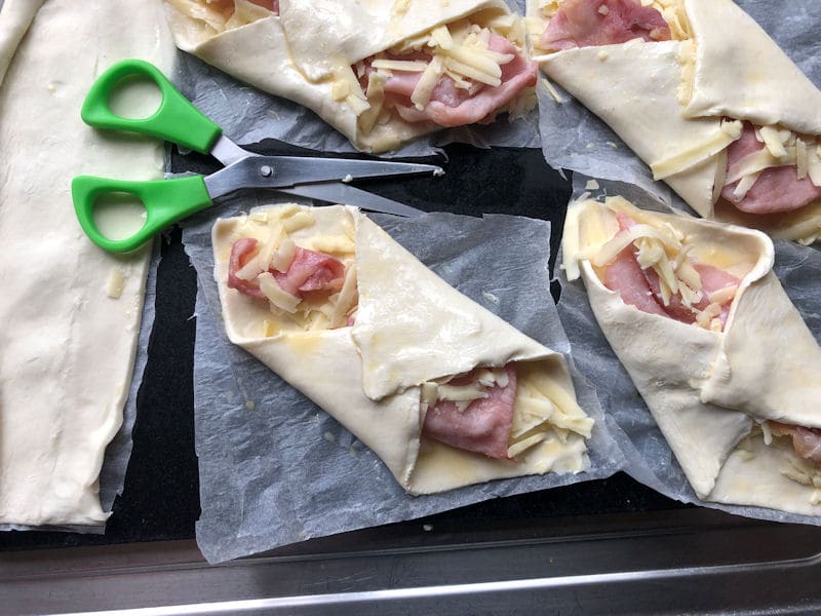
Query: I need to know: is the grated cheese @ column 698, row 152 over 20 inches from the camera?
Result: No
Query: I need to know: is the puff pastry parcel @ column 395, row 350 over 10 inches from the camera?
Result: Yes
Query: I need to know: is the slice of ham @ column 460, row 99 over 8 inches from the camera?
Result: Yes
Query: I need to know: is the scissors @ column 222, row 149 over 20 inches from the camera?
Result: No
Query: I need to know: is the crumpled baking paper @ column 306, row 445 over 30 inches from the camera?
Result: No
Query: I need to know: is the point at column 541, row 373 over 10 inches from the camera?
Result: Yes
